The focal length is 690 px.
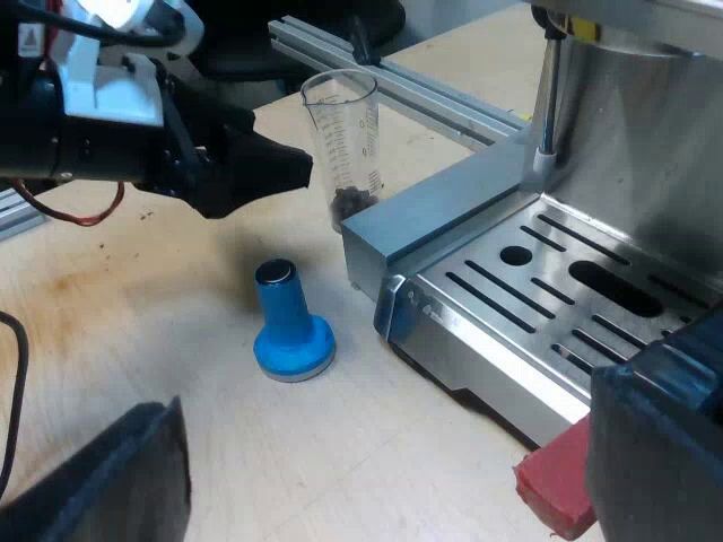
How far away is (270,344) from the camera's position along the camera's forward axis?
0.42 m

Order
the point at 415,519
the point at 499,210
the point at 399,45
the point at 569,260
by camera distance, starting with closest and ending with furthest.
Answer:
the point at 415,519 < the point at 569,260 < the point at 499,210 < the point at 399,45

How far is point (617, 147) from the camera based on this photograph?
0.39m

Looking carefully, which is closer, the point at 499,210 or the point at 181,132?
the point at 181,132

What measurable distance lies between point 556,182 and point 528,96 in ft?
0.86

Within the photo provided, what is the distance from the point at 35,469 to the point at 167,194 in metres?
0.17

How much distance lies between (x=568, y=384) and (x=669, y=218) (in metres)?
0.12

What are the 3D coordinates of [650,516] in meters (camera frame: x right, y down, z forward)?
(0.038, 0.032, 0.094)

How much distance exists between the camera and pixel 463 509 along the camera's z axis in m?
0.35

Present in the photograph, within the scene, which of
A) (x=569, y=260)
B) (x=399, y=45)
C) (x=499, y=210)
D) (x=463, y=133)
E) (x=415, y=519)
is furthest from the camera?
(x=399, y=45)

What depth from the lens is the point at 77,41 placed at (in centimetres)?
30.8

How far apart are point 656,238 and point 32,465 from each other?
0.38m

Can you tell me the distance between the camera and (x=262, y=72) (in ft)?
4.52

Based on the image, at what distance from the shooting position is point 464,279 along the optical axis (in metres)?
0.40

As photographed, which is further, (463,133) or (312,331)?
(463,133)

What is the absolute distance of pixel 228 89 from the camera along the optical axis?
235.2 cm

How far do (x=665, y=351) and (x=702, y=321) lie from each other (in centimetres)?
2.1

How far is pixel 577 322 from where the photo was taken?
0.36 metres

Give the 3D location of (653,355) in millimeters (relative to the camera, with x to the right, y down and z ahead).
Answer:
(83, 21, 205)

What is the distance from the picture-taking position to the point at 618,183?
0.40 meters

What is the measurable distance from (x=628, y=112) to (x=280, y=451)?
26.5cm

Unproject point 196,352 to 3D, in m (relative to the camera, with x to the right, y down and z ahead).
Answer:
(-0.115, 0.045, 0.451)

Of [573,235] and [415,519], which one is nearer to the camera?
[415,519]
